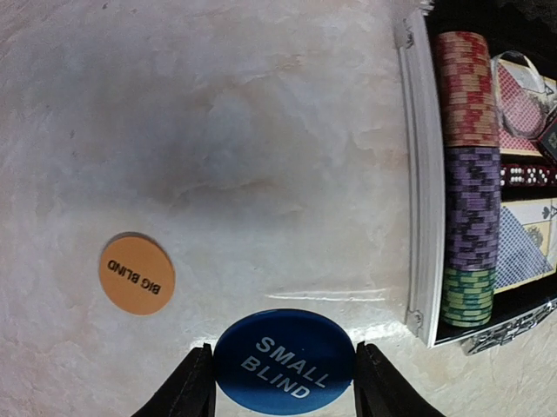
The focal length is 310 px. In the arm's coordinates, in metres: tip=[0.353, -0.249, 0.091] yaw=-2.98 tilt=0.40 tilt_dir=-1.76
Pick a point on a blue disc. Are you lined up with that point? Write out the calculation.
Blue disc: pixel (285, 360)
Spot straight below the gripper: (283, 361)
Gap right in the image ≈ 0.000 m
Gap up in the image ≈ 0.003 m
Image right, in the arm's axes = (cos(yaw), sin(yaw)) = (cos(-2.98), sin(-2.98)) = (-0.987, -0.161)
Image up, in the arm's axes = (-sin(yaw), cos(yaw)) = (0.161, -0.987)
Move = gap right × image right + gap up × image up = 0.000 × (-0.987, -0.161) + 0.003 × (0.161, -0.987) = (0.000, -0.003) m
Target = tip + move = (0.353, -0.249) + (0.000, -0.003) = (0.353, -0.252) m
Length of the move = √(0.000² + (-0.003)²) = 0.003 m
Lined up (within 0.02 m)? 0.003 < 0.02, so yes
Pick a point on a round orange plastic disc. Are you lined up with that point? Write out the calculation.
Round orange plastic disc: pixel (136, 269)
Spot straight below the gripper: (283, 361)
Gap right in the image ≈ -0.073 m
Gap up in the image ≈ 0.011 m
Image right, in the arm's axes = (cos(yaw), sin(yaw)) = (cos(-2.98), sin(-2.98)) = (-0.987, -0.161)
Image up, in the arm's axes = (-sin(yaw), cos(yaw)) = (0.161, -0.987)
Move = gap right × image right + gap up × image up = -0.073 × (-0.987, -0.161) + 0.011 × (0.161, -0.987) = (0.074, 0.001) m
Target = tip + move = (0.353, -0.249) + (0.074, 0.001) = (0.427, -0.248) m
Length of the move = √(0.074² + 0.001²) = 0.074 m
Lined up (within 0.02 m)? 0.074 ≥ 0.02, so no
